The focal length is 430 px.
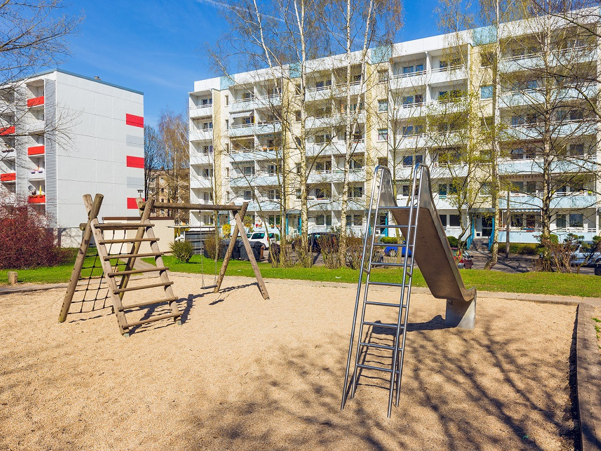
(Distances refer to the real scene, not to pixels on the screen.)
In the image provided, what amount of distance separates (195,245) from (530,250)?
65.9 ft

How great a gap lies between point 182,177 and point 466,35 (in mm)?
36905

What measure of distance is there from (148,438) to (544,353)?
14.5ft

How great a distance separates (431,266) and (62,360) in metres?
4.40

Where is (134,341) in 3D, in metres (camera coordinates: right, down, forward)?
(-2.20, 1.54, 5.74)

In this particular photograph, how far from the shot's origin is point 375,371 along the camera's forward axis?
4.62 m

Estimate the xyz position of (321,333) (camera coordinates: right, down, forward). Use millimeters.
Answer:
(291, 1493, 5881)

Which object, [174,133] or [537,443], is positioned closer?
[537,443]

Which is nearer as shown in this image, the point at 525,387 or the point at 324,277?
the point at 525,387

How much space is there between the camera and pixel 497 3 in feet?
64.8

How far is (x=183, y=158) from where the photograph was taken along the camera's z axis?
158ft

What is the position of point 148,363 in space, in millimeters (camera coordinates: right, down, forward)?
(-1699, 1543, 4843)

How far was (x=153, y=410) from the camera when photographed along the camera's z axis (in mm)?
3648

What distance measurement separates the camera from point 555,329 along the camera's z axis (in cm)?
603

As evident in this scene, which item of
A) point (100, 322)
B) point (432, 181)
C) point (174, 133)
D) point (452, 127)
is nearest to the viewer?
point (100, 322)

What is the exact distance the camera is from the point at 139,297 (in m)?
9.30

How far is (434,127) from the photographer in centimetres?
2064

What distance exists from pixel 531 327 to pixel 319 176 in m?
27.2

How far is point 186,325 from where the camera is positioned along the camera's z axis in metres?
6.62

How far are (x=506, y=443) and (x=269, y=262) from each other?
51.5 ft

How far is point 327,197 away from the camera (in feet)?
98.3

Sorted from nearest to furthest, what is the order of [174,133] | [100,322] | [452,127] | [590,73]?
1. [100,322]
2. [590,73]
3. [452,127]
4. [174,133]
